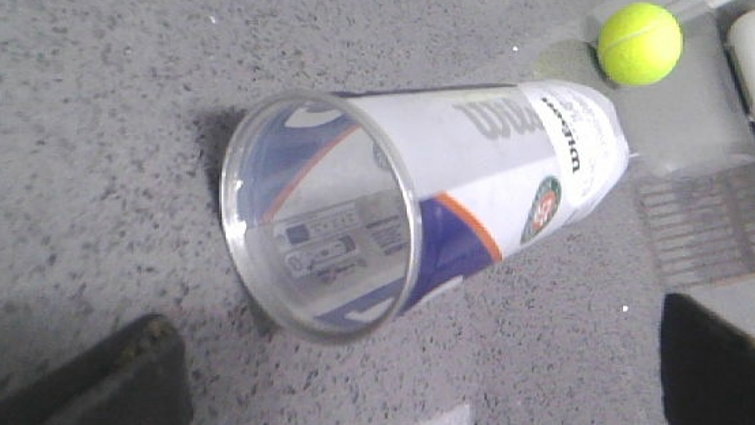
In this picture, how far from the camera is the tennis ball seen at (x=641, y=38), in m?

Measured from the camera, the tennis ball seen at (x=641, y=38) is 0.523 m away.

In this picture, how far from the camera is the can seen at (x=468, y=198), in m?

Measured from the camera, the can seen at (x=468, y=198) is 0.201 m away.

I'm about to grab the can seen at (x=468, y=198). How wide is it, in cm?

The breadth of the can seen at (x=468, y=198) is about 6.6 cm.

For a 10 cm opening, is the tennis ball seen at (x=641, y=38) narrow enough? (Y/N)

Y.

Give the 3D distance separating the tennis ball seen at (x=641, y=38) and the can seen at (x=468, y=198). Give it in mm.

As the crow flies, the tennis ball seen at (x=641, y=38) to the can seen at (x=468, y=198) is 380 mm.

